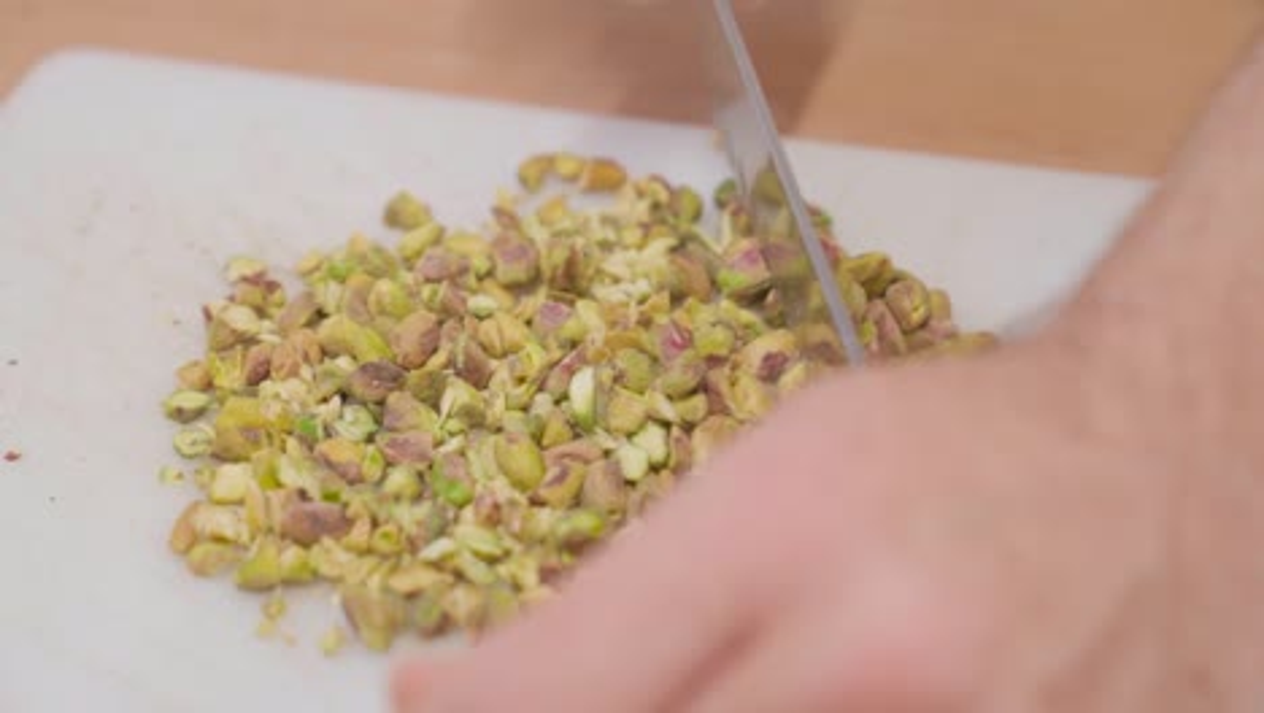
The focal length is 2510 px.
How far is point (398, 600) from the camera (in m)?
0.441
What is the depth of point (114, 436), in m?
0.472
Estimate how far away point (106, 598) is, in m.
0.445
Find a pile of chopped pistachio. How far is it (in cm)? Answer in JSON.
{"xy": [495, 390], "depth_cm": 47.7}
